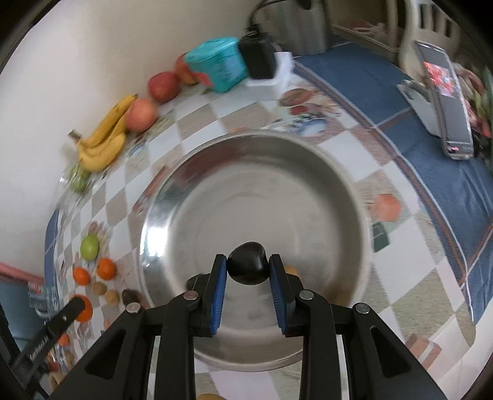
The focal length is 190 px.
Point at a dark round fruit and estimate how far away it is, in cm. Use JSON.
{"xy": [247, 264], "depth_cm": 11.2}
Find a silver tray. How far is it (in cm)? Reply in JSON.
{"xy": [267, 188], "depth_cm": 19.9}
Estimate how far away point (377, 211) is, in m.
0.152
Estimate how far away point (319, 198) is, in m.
0.173
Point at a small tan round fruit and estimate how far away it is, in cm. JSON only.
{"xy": [112, 296], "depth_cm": 21.0}
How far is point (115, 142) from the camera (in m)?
0.318
